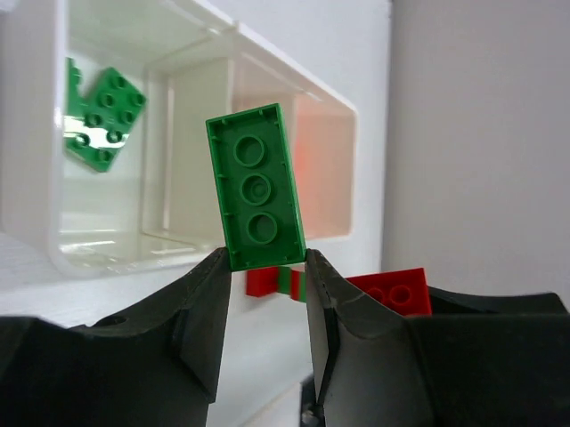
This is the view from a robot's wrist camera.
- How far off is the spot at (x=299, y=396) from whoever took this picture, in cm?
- 48.8 centimeters from the camera.
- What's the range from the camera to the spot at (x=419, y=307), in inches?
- The camera is 7.8 inches from the spot at (x=419, y=307).
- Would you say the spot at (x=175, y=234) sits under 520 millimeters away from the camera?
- yes
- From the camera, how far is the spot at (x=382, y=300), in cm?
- About 20.5 centimeters.
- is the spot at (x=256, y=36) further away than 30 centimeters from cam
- no
